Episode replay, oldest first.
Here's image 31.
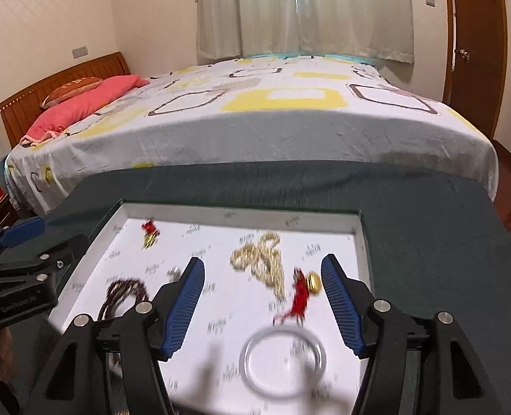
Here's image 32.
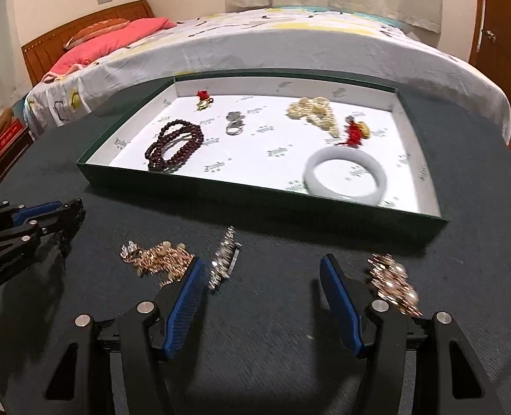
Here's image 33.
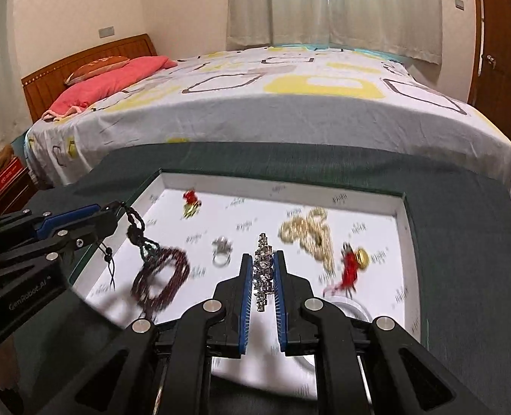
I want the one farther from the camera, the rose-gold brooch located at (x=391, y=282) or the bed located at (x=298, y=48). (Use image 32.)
The bed is the farther one.
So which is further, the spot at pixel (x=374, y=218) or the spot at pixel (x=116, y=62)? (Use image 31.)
I'd go with the spot at pixel (x=116, y=62).
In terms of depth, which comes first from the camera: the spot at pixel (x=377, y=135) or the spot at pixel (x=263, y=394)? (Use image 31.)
The spot at pixel (x=263, y=394) is closer.
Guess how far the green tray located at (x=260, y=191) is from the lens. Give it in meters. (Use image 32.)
0.135 m.
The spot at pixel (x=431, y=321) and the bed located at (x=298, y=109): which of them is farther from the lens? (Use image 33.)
Probably the bed located at (x=298, y=109).
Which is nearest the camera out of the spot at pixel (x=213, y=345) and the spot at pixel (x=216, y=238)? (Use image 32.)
The spot at pixel (x=213, y=345).
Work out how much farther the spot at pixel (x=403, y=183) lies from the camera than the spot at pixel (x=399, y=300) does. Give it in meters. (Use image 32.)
The spot at pixel (x=403, y=183) is 0.066 m farther back.
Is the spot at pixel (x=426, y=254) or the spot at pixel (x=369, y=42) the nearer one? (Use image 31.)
The closer one is the spot at pixel (x=426, y=254).
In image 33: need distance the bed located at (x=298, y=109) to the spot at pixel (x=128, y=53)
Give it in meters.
1.932 m
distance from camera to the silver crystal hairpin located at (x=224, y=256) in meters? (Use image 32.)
It's 0.143 m away.
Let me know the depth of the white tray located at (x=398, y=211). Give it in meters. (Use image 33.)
It's 0.229 m away.
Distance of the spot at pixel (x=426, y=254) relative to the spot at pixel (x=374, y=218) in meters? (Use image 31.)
Estimated: 0.085 m.
